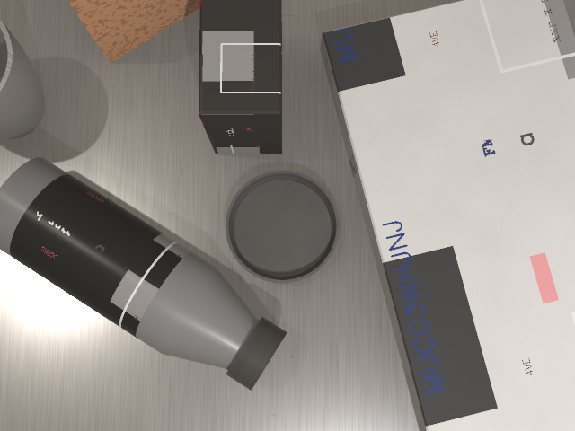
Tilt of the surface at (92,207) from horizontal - 43°
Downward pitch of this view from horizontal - 82°
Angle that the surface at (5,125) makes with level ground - 83°
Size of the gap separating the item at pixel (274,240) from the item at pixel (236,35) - 10mm
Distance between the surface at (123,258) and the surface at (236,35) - 104mm
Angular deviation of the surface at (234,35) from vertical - 90°
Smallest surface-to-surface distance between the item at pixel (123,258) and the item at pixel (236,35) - 46mm
